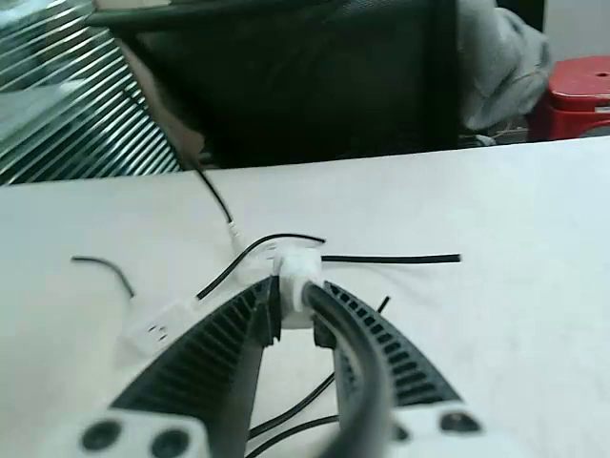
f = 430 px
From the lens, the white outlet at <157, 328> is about 0.35 m away.
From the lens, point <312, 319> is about 0.13 m away.
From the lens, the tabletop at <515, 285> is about 0.30 m away.
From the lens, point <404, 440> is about 0.07 m away.
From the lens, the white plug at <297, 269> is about 0.14 m away.
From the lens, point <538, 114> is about 0.94 m away.
